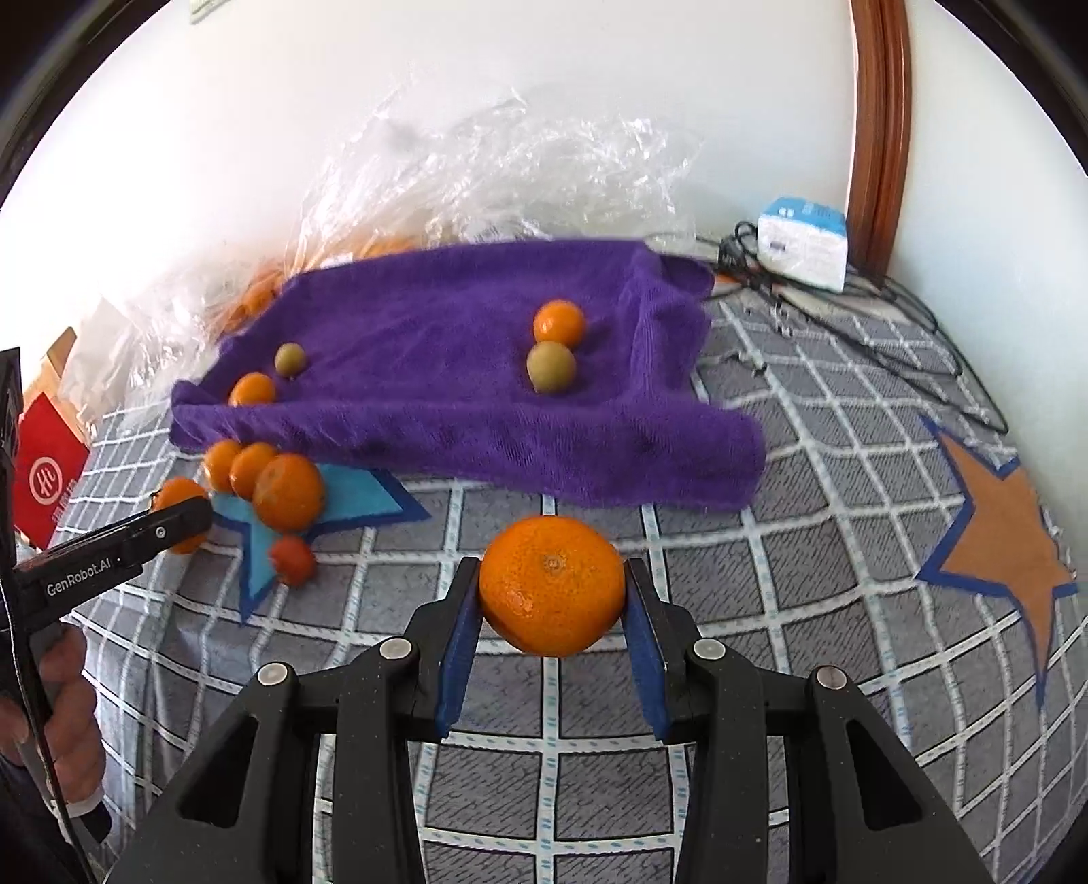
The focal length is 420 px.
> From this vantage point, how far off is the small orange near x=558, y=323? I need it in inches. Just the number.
9.1
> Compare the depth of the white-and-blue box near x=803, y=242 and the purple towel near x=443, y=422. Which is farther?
white-and-blue box
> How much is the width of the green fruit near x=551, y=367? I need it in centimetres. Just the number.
2.7
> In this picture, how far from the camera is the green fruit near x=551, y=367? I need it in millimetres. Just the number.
214
